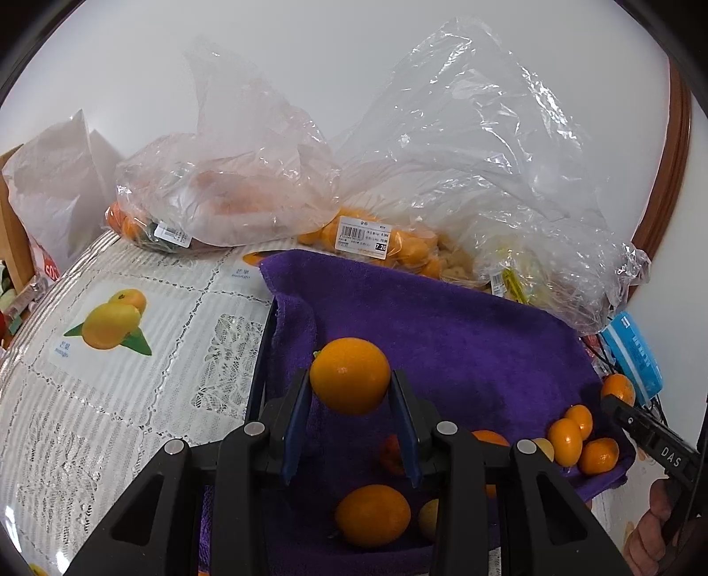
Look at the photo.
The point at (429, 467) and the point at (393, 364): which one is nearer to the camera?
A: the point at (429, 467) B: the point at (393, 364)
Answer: A
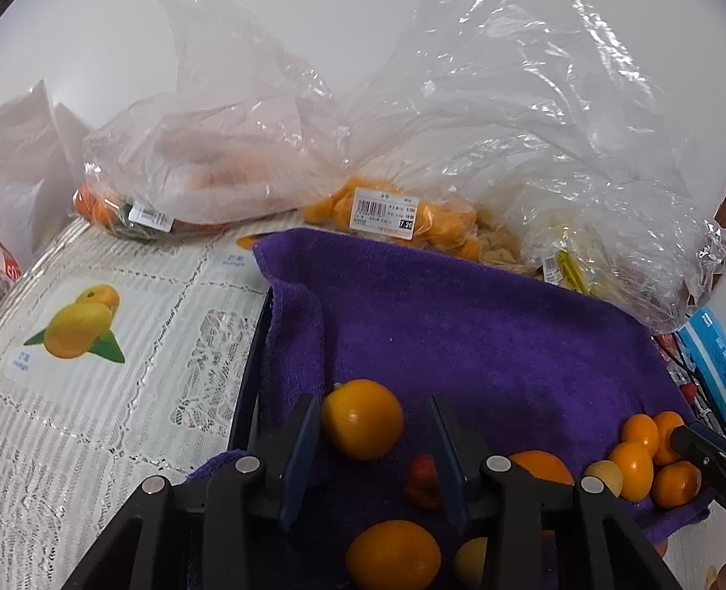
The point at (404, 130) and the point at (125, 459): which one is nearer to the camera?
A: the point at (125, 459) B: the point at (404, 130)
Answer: A
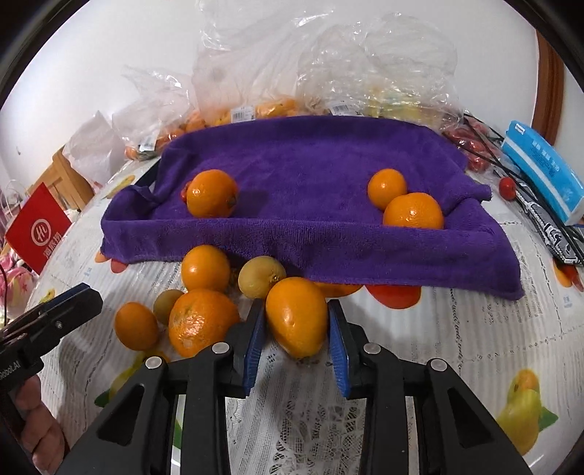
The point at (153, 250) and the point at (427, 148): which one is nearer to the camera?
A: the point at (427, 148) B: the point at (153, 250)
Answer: B
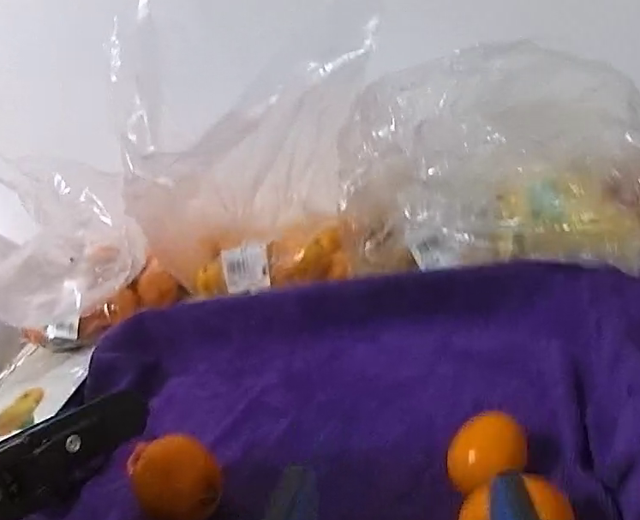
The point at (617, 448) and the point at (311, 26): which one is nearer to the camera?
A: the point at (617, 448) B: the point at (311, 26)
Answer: A
